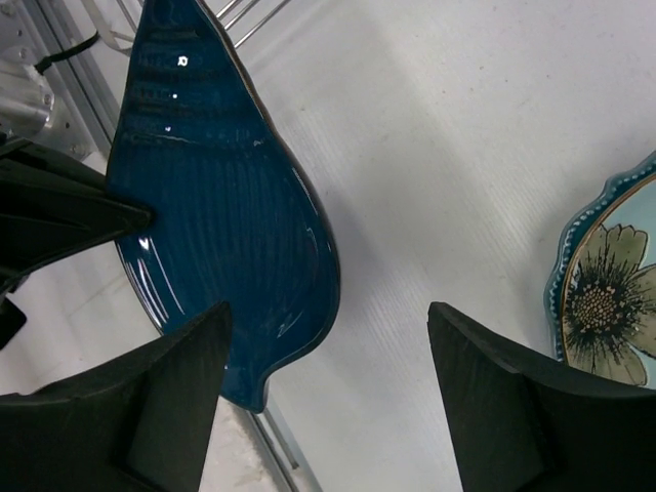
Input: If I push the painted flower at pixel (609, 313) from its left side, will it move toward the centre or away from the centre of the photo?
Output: Away from the centre.
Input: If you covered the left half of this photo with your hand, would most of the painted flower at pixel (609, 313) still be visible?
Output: Yes.
